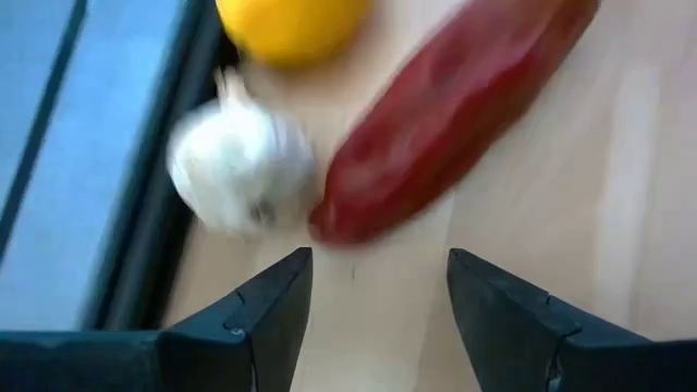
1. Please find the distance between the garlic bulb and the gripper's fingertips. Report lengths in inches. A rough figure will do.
About 2 in straight-line.
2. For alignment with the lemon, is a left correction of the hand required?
yes
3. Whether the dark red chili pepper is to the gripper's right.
yes
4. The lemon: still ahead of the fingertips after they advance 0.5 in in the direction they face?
yes
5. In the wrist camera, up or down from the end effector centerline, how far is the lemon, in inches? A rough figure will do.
Target offset 3 in up.
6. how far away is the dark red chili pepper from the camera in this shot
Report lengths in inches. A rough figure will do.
4 in or so.
